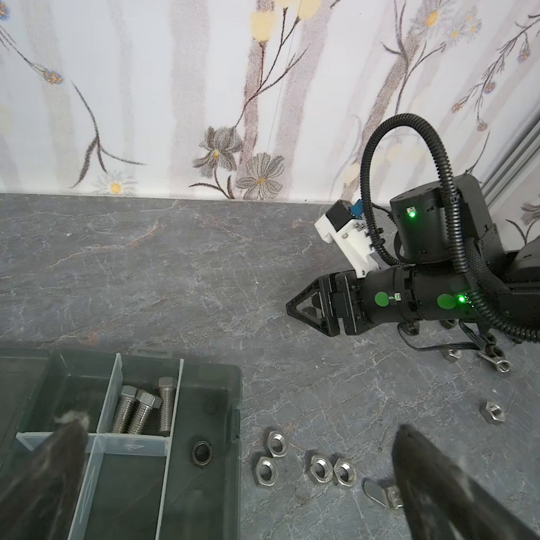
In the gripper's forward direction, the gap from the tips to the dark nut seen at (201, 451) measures 141 mm.
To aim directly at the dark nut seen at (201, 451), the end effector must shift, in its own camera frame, down.
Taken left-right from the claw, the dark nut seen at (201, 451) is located 35 mm to the left.
